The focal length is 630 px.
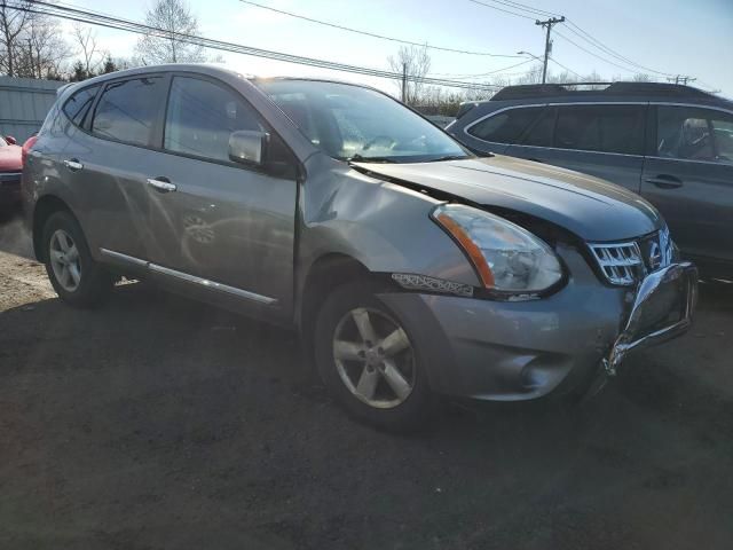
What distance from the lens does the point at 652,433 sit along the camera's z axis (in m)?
3.09

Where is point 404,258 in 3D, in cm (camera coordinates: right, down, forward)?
(17, -7, 274)

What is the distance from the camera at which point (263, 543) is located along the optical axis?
227cm

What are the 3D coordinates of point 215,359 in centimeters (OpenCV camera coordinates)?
(-94, 53, 398)

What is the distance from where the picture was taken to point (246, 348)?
4.16 m

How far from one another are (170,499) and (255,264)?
1.33 metres

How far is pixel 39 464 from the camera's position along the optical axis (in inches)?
109

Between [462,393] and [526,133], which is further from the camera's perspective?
[526,133]

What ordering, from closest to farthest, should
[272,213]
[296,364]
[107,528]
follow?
[107,528] < [272,213] < [296,364]

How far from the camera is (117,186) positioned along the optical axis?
4211mm

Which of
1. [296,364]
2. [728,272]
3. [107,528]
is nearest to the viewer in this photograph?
[107,528]

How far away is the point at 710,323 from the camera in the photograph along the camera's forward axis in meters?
4.79

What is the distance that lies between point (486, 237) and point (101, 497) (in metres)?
1.88

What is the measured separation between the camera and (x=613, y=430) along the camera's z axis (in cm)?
312

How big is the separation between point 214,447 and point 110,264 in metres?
2.09

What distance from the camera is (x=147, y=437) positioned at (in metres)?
3.01

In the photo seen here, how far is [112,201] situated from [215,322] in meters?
1.11

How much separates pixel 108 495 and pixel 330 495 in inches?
35.1

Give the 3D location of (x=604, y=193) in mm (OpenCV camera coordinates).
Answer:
(1234, -425, 3297)

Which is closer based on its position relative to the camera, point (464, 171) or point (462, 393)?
point (462, 393)

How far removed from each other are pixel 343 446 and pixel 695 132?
12.9 feet

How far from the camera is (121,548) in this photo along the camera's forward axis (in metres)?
2.25

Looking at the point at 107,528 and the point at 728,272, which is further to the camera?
the point at 728,272
